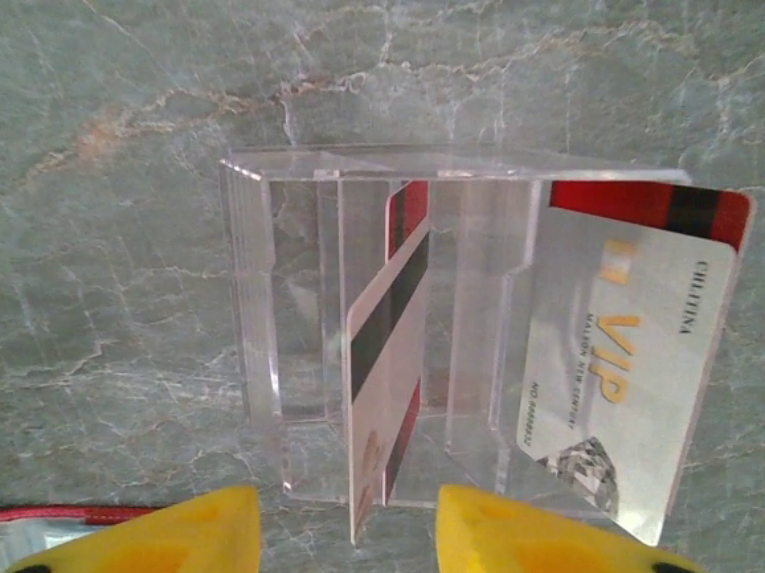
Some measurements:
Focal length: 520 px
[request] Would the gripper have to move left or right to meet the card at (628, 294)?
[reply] Right
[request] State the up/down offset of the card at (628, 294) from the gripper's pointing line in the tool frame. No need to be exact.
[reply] 2 cm up
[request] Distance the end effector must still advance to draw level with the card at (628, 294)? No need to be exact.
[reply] 5 cm
